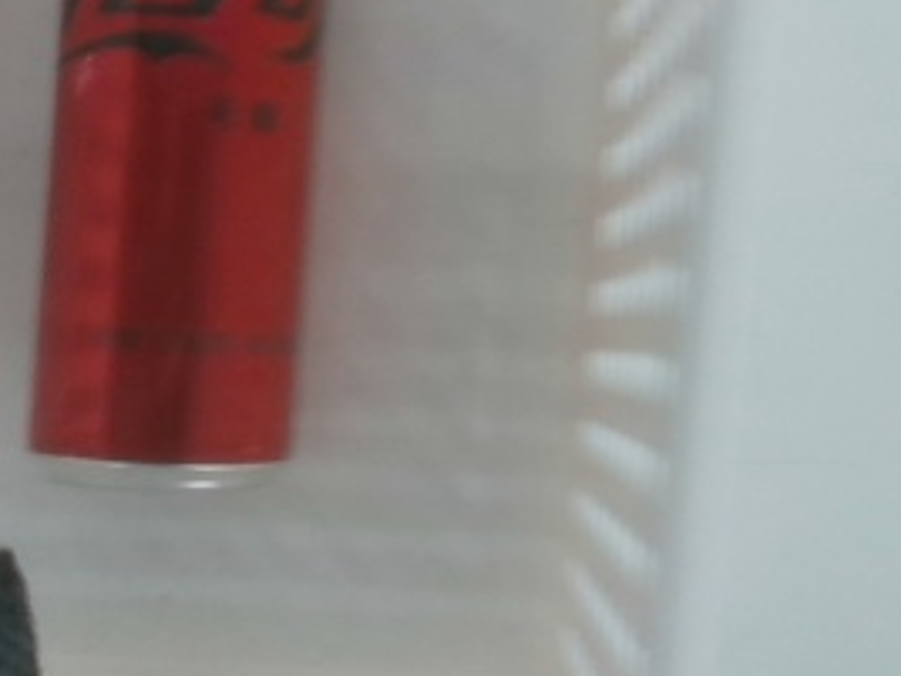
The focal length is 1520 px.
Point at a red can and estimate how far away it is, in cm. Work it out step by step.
Position in the image: (189, 126)
Endpoints: (54, 107), (313, 126)
Size in the image = sqrt((313 - 54)**2 + (126 - 107)**2) = 260 px
Physical size ~ 4.9 cm
Depth = focal length * physical size / size in the image = 1520 * 4.9 / 260 = 28.6 cm
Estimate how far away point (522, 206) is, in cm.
32.8
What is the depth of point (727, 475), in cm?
33.9
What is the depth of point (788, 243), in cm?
34.7
